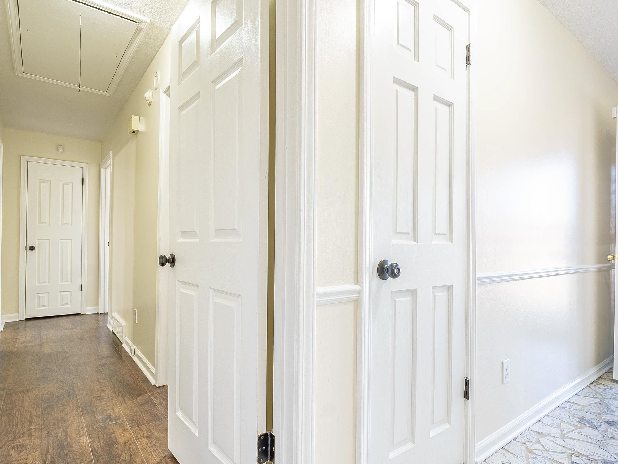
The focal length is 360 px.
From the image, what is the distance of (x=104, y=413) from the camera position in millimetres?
2077

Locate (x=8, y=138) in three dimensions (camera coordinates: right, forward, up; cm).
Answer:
(-360, 441, 112)

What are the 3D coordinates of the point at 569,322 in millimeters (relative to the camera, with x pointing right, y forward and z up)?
(1703, 2358, -592)

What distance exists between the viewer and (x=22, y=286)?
444cm

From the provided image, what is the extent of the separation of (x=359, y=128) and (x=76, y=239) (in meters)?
4.94

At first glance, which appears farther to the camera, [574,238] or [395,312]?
[574,238]

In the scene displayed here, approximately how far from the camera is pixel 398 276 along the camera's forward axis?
1237 mm

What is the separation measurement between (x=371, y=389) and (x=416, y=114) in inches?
39.5

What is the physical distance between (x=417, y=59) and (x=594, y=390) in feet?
8.31

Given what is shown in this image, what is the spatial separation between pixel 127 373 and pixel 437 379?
2313 mm

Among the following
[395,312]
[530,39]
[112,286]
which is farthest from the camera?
[112,286]

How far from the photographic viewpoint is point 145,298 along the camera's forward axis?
2826 mm

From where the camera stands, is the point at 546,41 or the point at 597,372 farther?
the point at 597,372

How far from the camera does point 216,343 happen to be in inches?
51.8

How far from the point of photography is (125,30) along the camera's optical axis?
7.94 feet

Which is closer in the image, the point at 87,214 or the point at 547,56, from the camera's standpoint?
the point at 547,56

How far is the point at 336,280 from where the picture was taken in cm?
114

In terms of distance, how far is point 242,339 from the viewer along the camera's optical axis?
3.84 feet

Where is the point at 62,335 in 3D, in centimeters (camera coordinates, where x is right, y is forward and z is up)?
(-256, 376, -108)

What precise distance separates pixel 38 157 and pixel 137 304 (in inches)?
117

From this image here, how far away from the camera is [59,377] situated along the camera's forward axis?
261cm

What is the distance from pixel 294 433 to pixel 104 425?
1458 mm

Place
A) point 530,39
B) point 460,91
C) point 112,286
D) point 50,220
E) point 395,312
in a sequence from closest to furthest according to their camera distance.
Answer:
point 395,312
point 460,91
point 530,39
point 112,286
point 50,220
